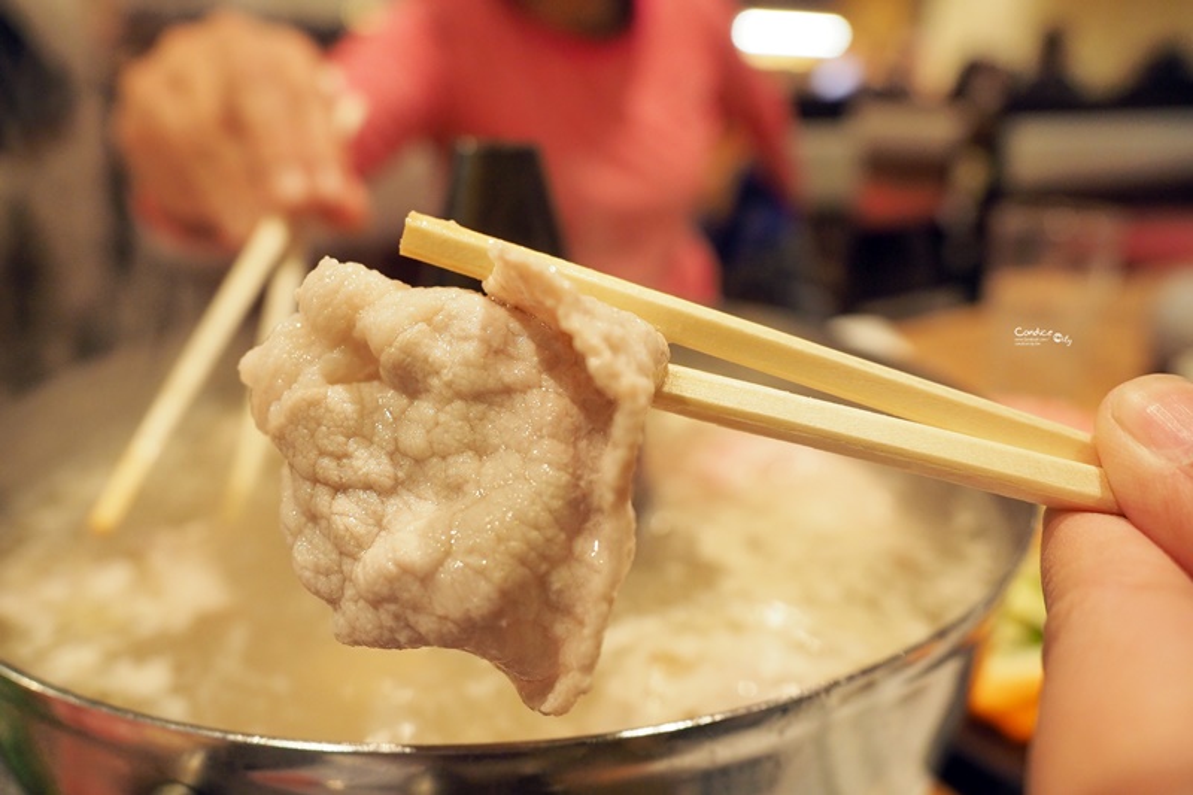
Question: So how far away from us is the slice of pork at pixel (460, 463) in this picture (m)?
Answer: 0.216 m

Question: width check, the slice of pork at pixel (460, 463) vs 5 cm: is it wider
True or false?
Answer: true

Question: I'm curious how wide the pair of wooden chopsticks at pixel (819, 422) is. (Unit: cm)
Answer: 1.7 cm

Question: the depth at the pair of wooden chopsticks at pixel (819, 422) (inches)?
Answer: 8.4 in

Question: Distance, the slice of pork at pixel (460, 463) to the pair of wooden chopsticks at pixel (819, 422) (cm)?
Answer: 6.5 cm

